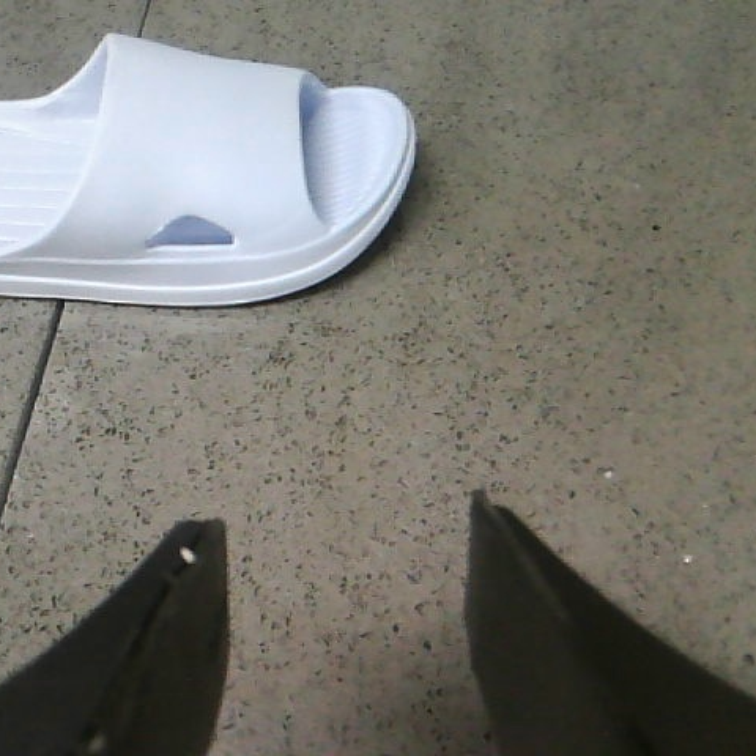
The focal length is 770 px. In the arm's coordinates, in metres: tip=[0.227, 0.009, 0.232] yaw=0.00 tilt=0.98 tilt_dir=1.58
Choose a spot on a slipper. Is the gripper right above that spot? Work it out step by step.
Slipper: pixel (178, 177)
Spot straight below the gripper: (355, 732)
Gap right in the image ≈ -0.057 m
Gap up in the image ≈ 0.170 m
Image right, in the arm's axes = (cos(yaw), sin(yaw)) = (cos(0.00), sin(0.00)) = (1.000, 0.000)
Image up, in the arm's axes = (-sin(yaw), cos(yaw)) = (0.000, 1.000)
Move = gap right × image right + gap up × image up = -0.057 × (1.000, 0.000) + 0.170 × (0.000, 1.000) = (-0.057, 0.170) m
Target = tip + move = (0.227, 0.009) + (-0.057, 0.170) = (0.170, 0.179) m
Distance to move = √((-0.057)² + 0.170²) = 0.179 m
Lined up (within 0.02 m)? 0.179 ≥ 0.02, so no
